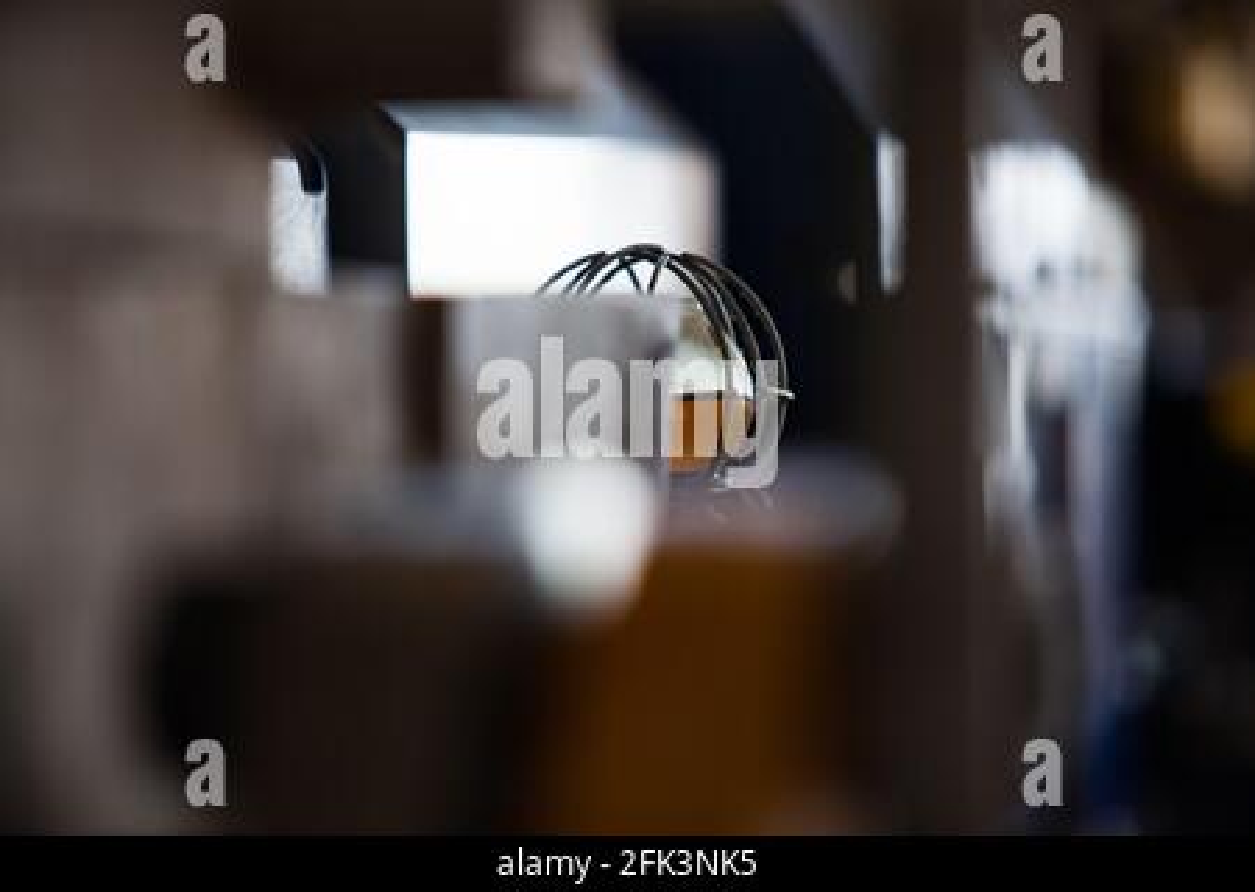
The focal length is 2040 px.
The real-world width of the curved metal wire is close to 15 cm.
The curved metal wire appears at a camera distance of 136 cm.
